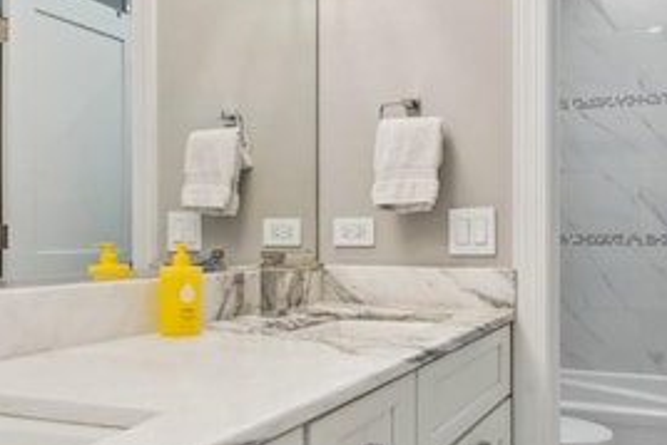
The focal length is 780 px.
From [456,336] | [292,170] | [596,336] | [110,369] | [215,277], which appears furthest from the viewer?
[596,336]

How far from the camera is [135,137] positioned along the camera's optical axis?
1565mm

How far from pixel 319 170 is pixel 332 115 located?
0.48 ft

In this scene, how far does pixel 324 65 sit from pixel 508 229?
665 millimetres

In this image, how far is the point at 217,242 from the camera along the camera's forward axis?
1821mm

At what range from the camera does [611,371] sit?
3.40m

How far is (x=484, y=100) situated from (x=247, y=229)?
0.65m

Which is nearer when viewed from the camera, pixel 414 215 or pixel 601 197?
pixel 414 215

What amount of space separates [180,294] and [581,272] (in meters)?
2.47

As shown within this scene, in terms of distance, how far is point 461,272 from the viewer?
6.08 ft

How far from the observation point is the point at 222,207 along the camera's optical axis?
1.83 m

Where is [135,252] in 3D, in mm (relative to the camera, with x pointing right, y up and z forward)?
(-381, -61, 1557)

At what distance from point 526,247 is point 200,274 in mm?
757

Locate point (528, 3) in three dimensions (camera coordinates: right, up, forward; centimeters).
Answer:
(46, 51, 180)

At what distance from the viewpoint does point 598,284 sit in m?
3.46

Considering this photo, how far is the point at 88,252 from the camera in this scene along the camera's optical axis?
1459 mm

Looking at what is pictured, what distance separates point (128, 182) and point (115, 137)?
0.30 ft

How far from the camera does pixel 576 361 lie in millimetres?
3488

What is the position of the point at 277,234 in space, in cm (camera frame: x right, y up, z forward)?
(-14, -3, 198)

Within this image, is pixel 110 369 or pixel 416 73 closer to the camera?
pixel 110 369

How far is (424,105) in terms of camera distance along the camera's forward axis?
1.94 meters

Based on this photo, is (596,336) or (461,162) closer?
(461,162)

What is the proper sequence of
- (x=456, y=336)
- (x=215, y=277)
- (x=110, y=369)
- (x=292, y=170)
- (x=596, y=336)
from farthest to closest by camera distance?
(x=596, y=336) → (x=292, y=170) → (x=215, y=277) → (x=456, y=336) → (x=110, y=369)
